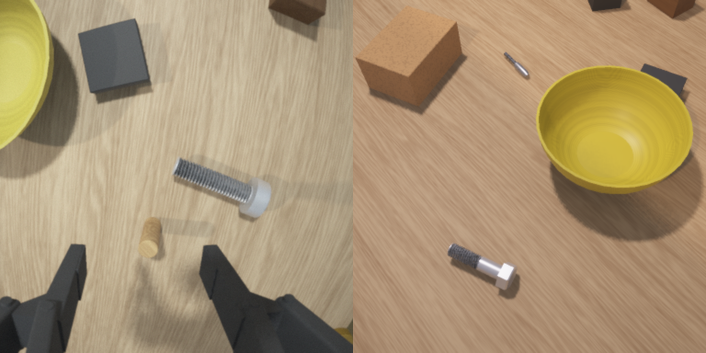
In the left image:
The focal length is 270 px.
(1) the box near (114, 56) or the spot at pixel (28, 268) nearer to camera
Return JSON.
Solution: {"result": "box near (114, 56)"}
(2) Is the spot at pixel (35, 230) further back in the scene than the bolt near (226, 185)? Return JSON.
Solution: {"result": true}
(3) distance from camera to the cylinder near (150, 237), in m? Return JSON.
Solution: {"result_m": 0.246}
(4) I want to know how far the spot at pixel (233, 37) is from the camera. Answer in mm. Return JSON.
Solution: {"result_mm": 252}
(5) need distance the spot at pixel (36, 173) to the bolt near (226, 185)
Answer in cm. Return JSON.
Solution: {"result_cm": 20.8}
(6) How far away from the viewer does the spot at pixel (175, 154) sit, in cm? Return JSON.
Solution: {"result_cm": 28.0}
